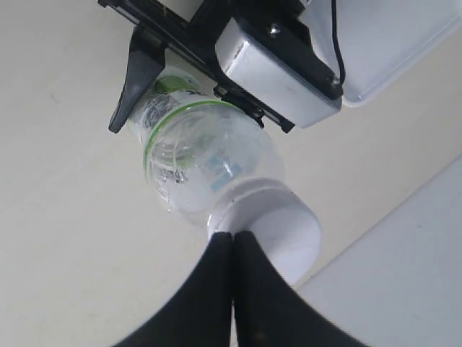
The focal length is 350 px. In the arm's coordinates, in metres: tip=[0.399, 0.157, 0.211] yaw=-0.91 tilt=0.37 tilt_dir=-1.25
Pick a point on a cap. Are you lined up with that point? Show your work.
Cap: pixel (285, 231)
Where the gripper would land: (201, 197)
Offset right in the picture ≈ 0.018 m
Offset up in the picture ≈ 0.008 m (as if seen from straight overhead; perspective puts the point's pixel below the landing spot)
Picture right, in the arm's axes = (cos(yaw), sin(yaw)) = (cos(-0.91), sin(-0.91)) = (0.614, -0.790)
Picture up, in the arm's axes = (-sin(yaw), cos(yaw)) = (0.790, 0.614)
Move = offset right × picture right + offset up × picture up = 0.018 × (0.614, -0.790) + 0.008 × (0.790, 0.614) = (0.017, -0.009) m
Goal = tip + move = (0.399, 0.157) + (0.017, -0.009) = (0.416, 0.148) m
Length of the move = √(0.017² + (-0.009)²) = 0.019 m
Lined up (within 0.02 m)? 0.019 < 0.02, so yes
